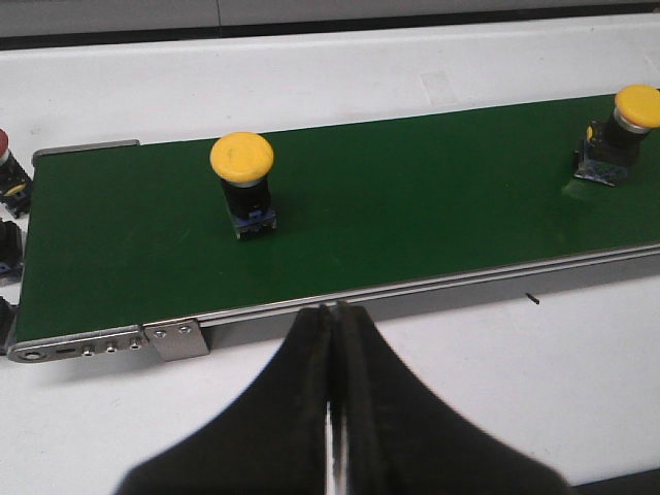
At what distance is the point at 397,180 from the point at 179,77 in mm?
274

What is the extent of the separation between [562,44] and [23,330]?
23.89 inches

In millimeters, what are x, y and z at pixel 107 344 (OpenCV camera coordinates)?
(-141, 76, 322)

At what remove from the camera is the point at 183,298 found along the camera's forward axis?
33.2cm

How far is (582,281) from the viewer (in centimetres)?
43.6

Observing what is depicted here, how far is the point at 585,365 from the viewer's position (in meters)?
0.40

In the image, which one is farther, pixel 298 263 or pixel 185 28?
pixel 185 28

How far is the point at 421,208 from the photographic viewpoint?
0.38 meters

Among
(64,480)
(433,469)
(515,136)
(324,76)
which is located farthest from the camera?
(324,76)

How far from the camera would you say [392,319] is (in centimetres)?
40.8

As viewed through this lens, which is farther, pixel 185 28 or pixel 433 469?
pixel 185 28

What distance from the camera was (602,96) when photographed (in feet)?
1.48

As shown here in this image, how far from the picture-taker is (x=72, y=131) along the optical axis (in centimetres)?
48.2

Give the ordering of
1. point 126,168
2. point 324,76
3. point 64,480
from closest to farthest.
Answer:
point 64,480
point 126,168
point 324,76

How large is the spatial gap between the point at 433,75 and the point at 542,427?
0.36 m

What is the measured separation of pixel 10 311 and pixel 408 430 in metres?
0.38

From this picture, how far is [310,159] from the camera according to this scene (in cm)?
39.9

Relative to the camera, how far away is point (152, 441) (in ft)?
1.15

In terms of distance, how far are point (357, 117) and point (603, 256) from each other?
0.857 ft

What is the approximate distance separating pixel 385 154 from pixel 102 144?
220 millimetres

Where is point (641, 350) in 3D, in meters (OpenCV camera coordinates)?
(0.247, 0.100, 0.406)

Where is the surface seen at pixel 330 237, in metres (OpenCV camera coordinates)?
(0.000, 0.009, 0.363)
